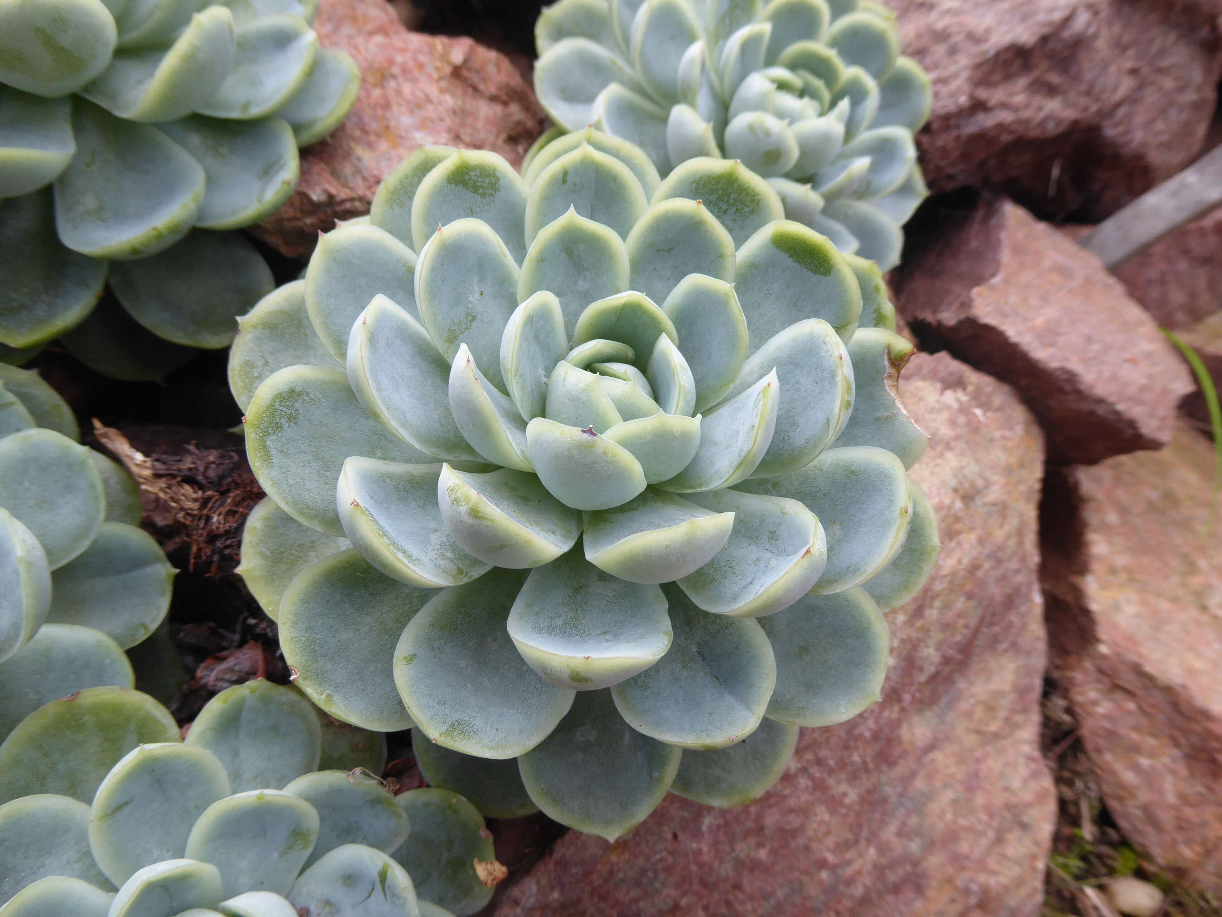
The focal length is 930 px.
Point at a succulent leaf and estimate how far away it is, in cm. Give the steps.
Position in the image: (476, 672)
Edges: (439, 592), (512, 756)
Size in the image = sqrt((512 - 439)^2 + (756 - 592)^2) = 180 px
True size: about 3.1 cm
Distance from the camera = focal length * true size / size in the image = 930 * 3.1 / 180 = 16.0 cm
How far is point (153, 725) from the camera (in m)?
0.165
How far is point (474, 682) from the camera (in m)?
0.159
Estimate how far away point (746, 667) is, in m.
0.162
